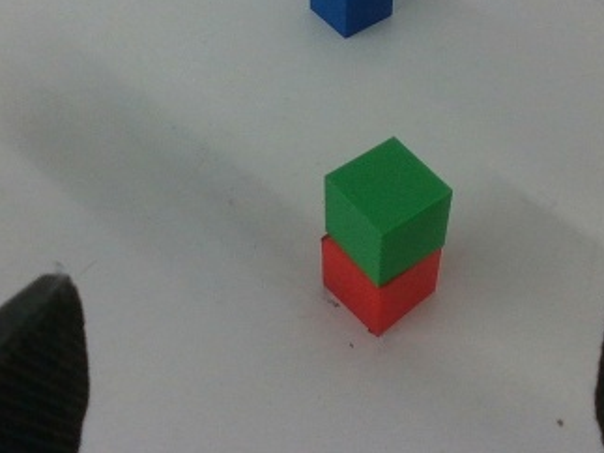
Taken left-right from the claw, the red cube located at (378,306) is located 0.040m to the right.
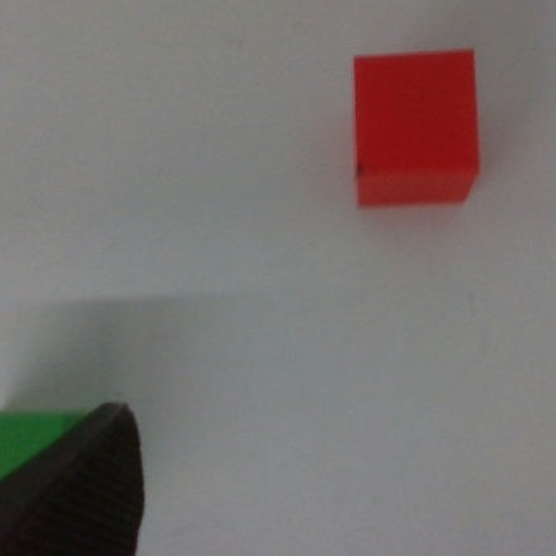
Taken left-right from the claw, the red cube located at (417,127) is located 0.032m to the right.
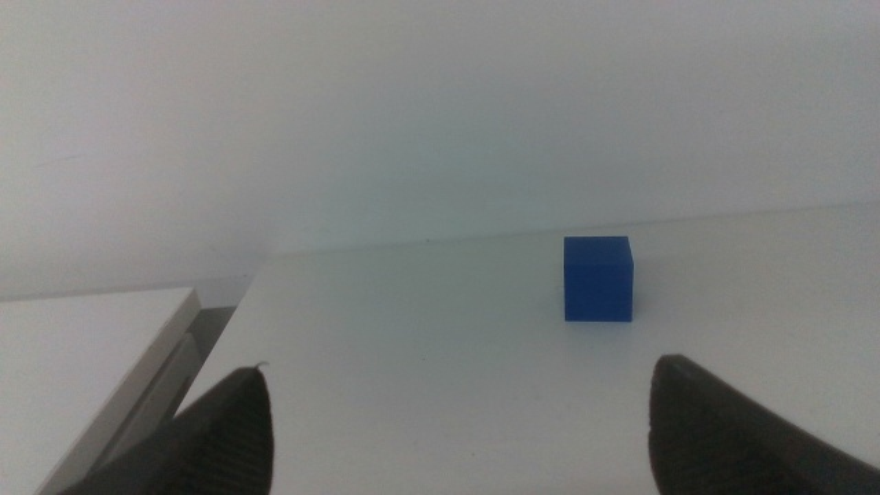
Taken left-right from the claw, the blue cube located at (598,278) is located 0.116m to the right.
